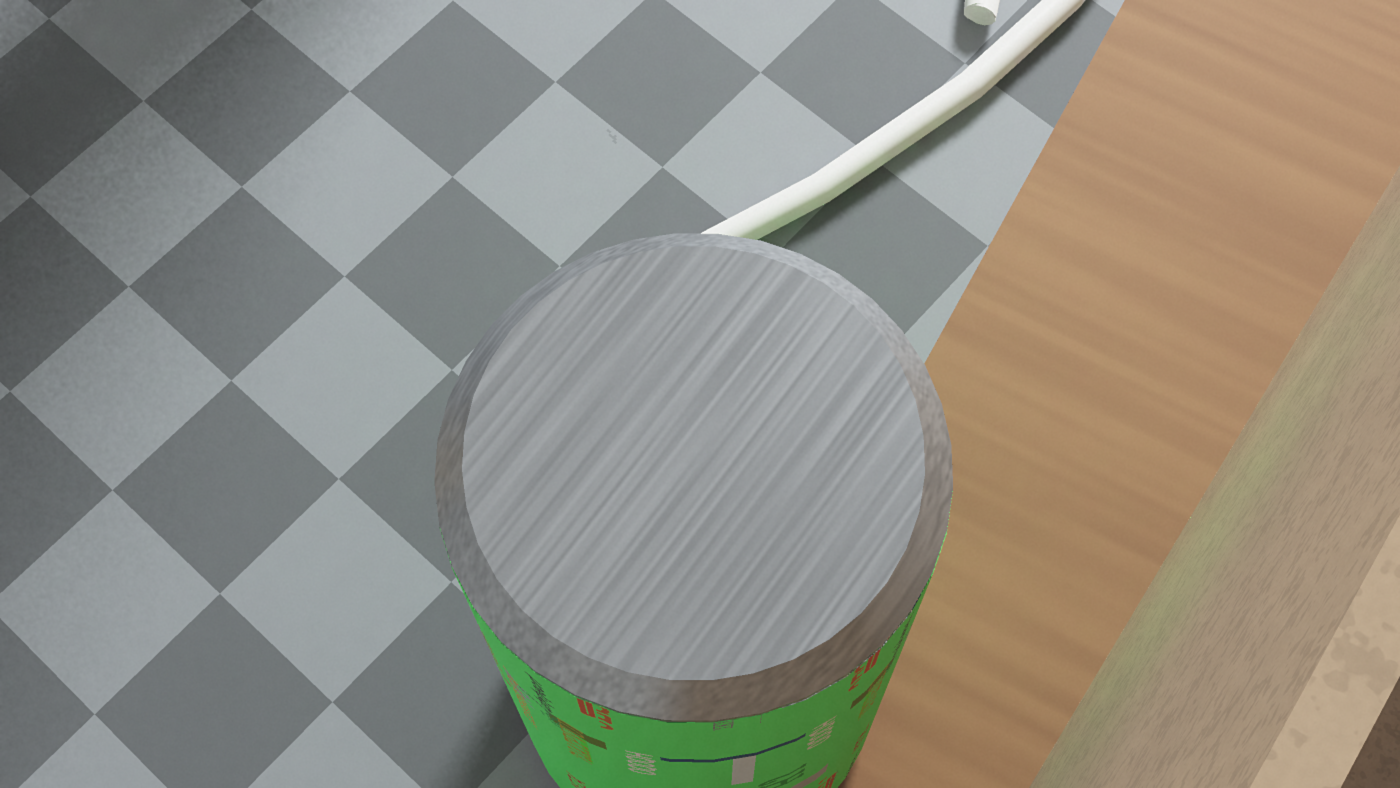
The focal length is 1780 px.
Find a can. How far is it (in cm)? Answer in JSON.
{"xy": [694, 512], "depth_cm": 22.0}
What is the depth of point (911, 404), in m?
0.225
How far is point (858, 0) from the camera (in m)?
0.393
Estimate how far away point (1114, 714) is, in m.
0.241
